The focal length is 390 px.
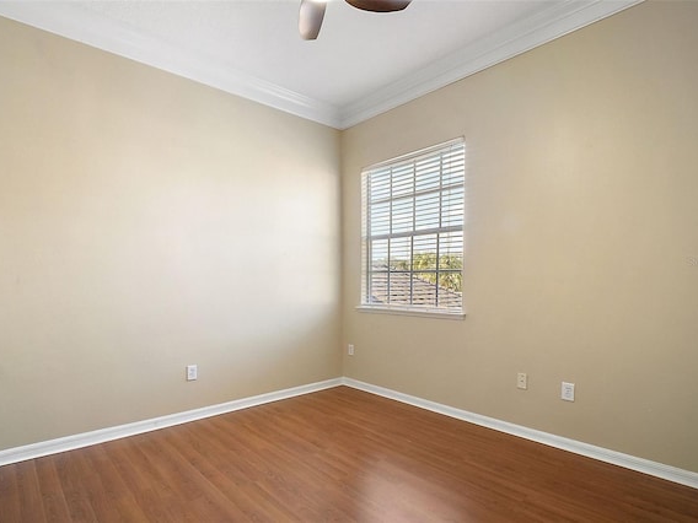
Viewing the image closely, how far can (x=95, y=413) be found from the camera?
2.60 m

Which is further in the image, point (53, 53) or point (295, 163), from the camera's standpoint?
point (295, 163)

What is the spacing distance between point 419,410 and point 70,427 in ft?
8.27

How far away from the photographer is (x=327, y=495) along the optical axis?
6.54 feet

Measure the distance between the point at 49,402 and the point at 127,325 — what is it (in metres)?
0.62

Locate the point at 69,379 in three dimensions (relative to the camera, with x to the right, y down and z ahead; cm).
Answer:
(-182, 77, 250)

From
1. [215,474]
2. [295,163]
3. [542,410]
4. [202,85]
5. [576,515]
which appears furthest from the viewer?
[295,163]

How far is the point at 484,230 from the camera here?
2986 mm

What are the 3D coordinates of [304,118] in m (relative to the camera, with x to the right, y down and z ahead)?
(-0.45, -1.42, 3.88)

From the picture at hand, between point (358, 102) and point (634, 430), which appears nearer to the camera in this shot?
point (634, 430)

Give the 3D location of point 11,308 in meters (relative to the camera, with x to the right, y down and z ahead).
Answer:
(-2.04, 0.29, 2.32)

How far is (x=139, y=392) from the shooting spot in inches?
110

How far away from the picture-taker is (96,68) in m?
2.64

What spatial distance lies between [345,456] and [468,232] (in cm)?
184

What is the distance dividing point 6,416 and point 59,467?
44cm

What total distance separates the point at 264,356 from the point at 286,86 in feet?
8.06

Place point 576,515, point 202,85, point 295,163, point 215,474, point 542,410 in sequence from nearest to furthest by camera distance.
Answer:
1. point 576,515
2. point 215,474
3. point 542,410
4. point 202,85
5. point 295,163

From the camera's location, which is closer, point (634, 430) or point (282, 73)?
point (634, 430)

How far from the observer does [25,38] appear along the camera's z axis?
238 cm

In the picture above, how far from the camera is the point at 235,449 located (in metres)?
2.51

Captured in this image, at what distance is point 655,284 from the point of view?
87.6 inches

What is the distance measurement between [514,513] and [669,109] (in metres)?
2.24

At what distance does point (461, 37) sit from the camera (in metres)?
2.85
